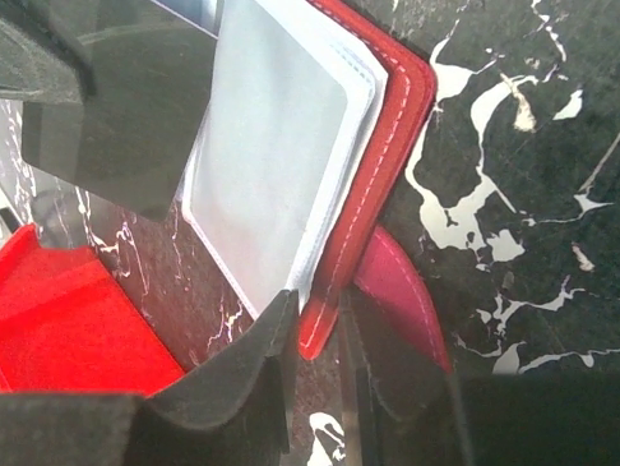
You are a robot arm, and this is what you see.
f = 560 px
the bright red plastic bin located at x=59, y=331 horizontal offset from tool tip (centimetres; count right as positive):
-13.6
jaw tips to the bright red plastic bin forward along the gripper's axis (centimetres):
6.4
